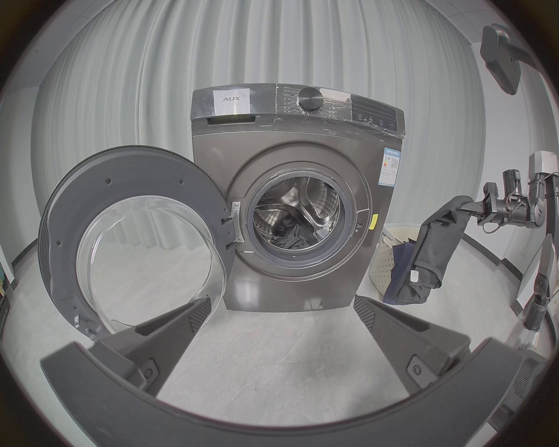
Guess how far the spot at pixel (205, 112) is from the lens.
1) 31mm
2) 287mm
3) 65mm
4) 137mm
2
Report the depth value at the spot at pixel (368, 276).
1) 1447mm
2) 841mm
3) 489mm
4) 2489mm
2
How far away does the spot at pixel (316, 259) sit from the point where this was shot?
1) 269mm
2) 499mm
2
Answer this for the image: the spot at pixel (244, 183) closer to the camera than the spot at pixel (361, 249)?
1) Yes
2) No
1
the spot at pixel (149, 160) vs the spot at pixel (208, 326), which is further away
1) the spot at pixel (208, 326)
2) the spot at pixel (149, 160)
1
